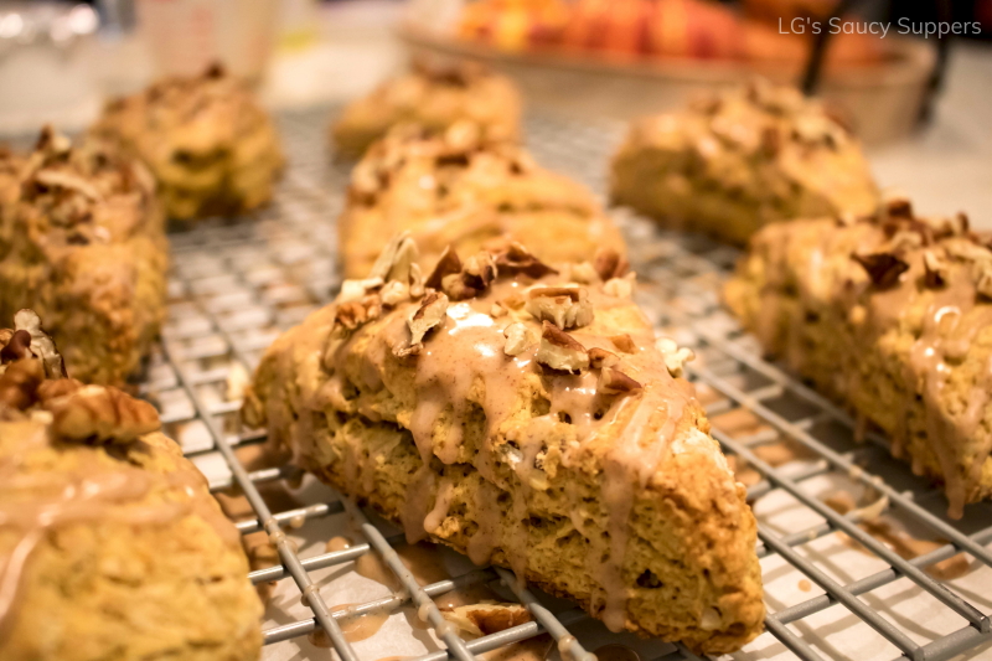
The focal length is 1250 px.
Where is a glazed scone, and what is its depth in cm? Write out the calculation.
Position in the image: (526, 434)
Edge pixels: (314, 315), (760, 576)
Size in pixels = sqrt((760 - 314)^2 + (576 - 315)^2) = 517 px
Real size ≈ 9.7 cm
Depth = focal length * real size / size in pixels = 1250 * 9.7 / 517 = 23.5 cm
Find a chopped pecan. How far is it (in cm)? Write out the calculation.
Position in the image: (101, 414)
Edge pixels: (45, 407), (160, 422)
Size in pixels = sqrt((160 - 45)^2 + (422 - 407)^2) = 116 px
Real size ≈ 1.9 cm
Depth = focal length * real size / size in pixels = 1250 * 1.9 / 116 = 20.5 cm
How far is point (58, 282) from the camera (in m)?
0.283
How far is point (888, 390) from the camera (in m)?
0.276
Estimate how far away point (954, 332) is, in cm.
26.7
